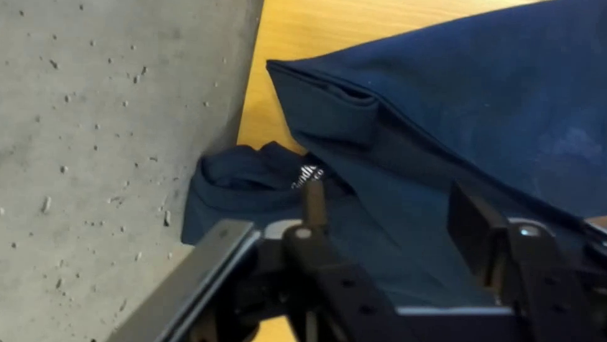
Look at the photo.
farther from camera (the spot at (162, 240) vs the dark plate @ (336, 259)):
Not in the image
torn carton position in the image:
Not found
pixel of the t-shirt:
(536, 105)
